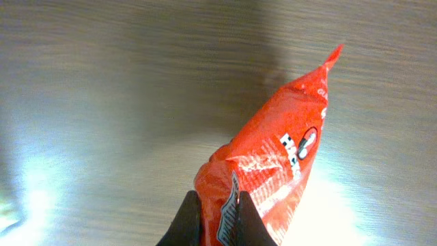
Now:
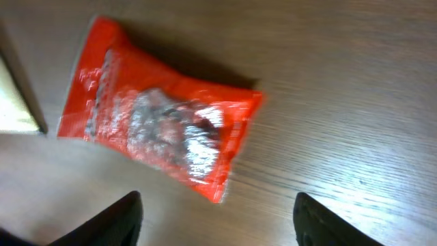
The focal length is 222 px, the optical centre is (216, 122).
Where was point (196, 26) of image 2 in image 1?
[224, 114]
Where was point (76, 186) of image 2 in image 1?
out of view
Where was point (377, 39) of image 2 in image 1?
[356, 123]
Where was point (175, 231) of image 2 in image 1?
out of view
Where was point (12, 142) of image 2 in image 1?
out of view
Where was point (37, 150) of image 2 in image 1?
out of view
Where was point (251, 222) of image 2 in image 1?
out of view
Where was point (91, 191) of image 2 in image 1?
out of view
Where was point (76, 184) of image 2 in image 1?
out of view
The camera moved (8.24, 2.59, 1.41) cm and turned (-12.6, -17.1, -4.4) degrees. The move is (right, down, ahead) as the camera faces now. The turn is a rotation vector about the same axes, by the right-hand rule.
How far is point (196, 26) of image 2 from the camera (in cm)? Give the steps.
Match in image 1: (224, 114)
Lens distortion: small
Corrected for the turn = (224, 114) rotated by (12.6, 17.1, 4.4) degrees = (298, 65)
Shift in x = 298 - 196 = 102 px
Pixels from centre = 298 - 216 = 82 px
Depth = (focal length * move right - pixels from centre * move ahead) / shift = (222 * 8.24 - 82 * 1.41) / 102 = (1829.28 - 115.62) / 102 = 1713.66 / 102 = 16.8 cm
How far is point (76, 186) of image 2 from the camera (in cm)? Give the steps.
Match in image 1: out of view, so can't triangulate
Depth ≈ 31.5 cm
